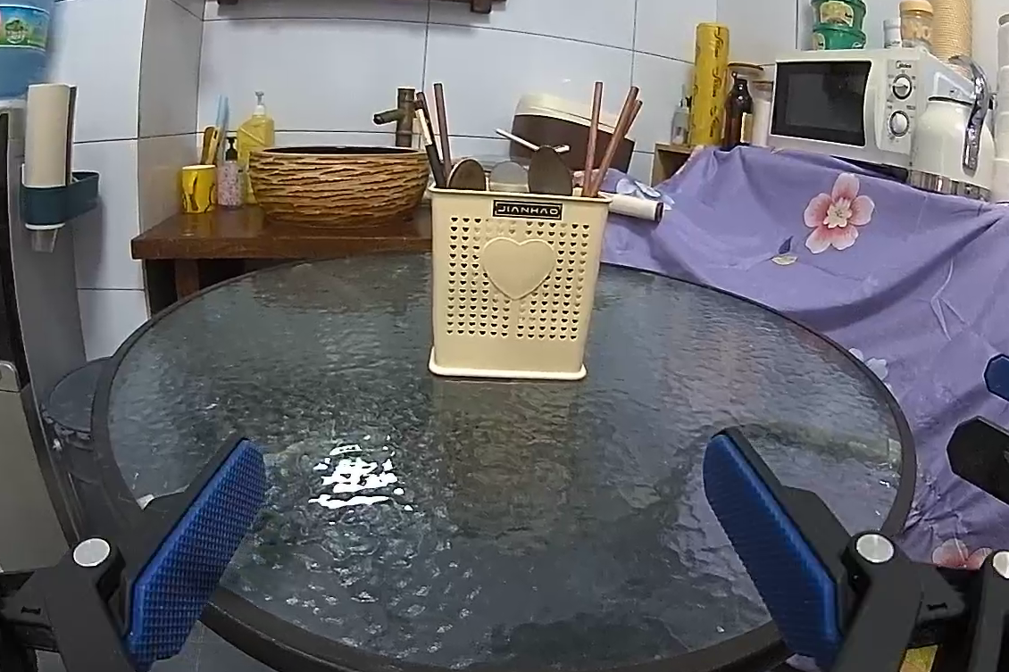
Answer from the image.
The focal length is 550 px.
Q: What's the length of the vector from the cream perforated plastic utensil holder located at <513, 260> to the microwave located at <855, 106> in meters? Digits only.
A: 0.960
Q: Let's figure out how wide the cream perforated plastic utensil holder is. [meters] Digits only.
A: 0.131
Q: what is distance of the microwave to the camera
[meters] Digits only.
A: 0.917
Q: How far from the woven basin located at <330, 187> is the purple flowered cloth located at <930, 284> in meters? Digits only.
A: 1.036
